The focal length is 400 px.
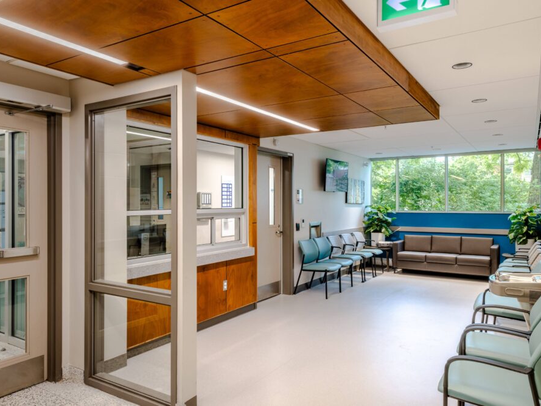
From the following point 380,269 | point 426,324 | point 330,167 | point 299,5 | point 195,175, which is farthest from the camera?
point 380,269

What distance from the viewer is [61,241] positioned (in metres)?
3.28

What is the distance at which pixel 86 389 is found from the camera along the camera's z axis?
309cm

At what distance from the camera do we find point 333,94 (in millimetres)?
3363

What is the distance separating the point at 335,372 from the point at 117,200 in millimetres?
2331

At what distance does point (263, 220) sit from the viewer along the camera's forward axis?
608 centimetres

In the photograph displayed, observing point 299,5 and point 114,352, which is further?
point 114,352

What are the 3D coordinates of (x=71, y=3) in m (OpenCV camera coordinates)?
(-0.91, -0.91, 1.84)

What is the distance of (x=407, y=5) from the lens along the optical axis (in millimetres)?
2009

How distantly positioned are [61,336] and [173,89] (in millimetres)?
2218

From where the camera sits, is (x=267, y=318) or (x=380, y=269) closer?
(x=267, y=318)

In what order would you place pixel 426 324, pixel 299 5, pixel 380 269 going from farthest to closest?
pixel 380 269 → pixel 426 324 → pixel 299 5

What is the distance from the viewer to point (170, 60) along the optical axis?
8.40 feet

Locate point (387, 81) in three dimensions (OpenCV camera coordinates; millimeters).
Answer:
(889, -926, 3039)

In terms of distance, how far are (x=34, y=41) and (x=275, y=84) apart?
160cm

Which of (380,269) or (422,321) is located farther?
(380,269)

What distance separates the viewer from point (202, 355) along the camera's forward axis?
3860 mm

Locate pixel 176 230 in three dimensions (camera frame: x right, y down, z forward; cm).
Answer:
(-64, 19, 272)

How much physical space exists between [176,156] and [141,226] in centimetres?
81

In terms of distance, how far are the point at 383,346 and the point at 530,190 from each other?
592 centimetres

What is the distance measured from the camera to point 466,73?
3454 mm

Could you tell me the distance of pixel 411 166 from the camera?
9268mm

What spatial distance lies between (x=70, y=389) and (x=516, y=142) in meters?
7.69
